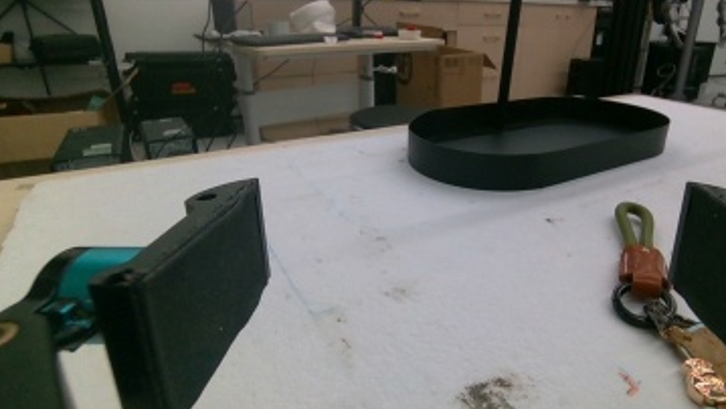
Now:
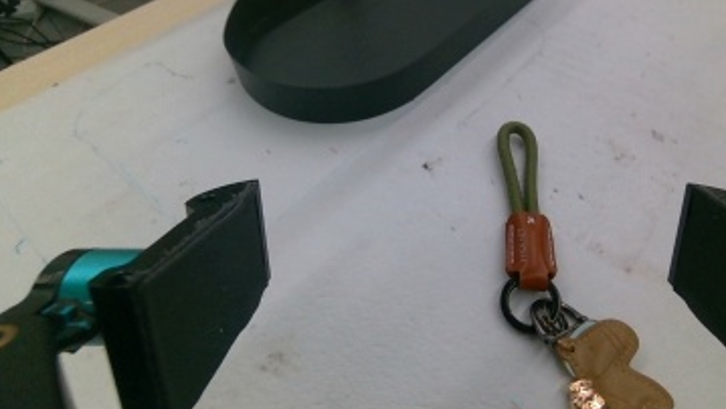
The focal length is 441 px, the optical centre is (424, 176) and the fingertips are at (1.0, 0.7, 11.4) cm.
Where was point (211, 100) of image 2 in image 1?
[385, 166]
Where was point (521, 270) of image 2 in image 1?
[635, 273]
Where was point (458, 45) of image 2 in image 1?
[584, 160]
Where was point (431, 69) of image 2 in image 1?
[560, 172]
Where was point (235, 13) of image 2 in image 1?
[420, 119]
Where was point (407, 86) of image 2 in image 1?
[538, 175]
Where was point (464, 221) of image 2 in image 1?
[580, 253]
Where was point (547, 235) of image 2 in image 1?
[661, 261]
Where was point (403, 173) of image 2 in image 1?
[528, 220]
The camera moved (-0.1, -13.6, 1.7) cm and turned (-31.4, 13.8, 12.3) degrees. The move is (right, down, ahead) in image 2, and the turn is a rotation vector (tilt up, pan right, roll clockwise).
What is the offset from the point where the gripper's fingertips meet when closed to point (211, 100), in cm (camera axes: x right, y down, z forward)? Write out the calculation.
Match in image 1: (385, 166)
Lens distortion: small
Without the rotation = (385, 166) rotated by (31.4, -13.8, -12.3) degrees = (221, -90)
Disparity in y = -90 - 100 = -190 px
Pixels from centre = -90 - 176 = -266 px
Depth = (focal length × move down - pixels from centre × move ahead) / disparity = (441 × (-13.6) - (-266) × 1.7) / (-190) = (-5997.6 - (-452.2)) / (-190) = -5545.4 / (-190) = 29.2 cm
Right of the camera ≈ -14.3 cm
Down from the camera ≈ -5.1 cm
From the fingertips = (right, down, depth) - fingertips = (-14.3, -5.1, 29.2) - (1.0, 0.7, 11.4) = (-15.3, -5.8, 17.8) cm
Would closing now pinch that exact spot? no
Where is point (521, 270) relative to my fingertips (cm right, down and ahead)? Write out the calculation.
Match in image 1: (635, 273)
Lens distortion: small
Without the rotation = (635, 273) rotated by (31.4, -13.8, -12.3) degrees = (511, -9)
Disparity in y = -9 - 270 = -279 px
Pixels from centre = -9 - 176 = -185 px
Depth = (focal length × move down - pixels from centre × move ahead) / disparity = (441 × (-13.6) - (-185) × 1.7) / (-279) = (-5997.6 - (-314.5)) / (-279) = -5683.1 / (-279) = 20.4 cm
Right of the camera = (x - centre x) × depth / focal length = (521 - 424) × 20.4 / 441 = 4.5 cm
Down from the camera = (y - centre y) × depth / focal length = (270 - 176) × 20.4 / 441 = 4.3 cm
From the fingertips = (right, down, depth) - fingertips = (4.5, 4.3, 20.4) - (1.0, 0.7, 11.4) = (3.5, 3.6, 9.0) cm
Would closing now pinch that exact spot? no
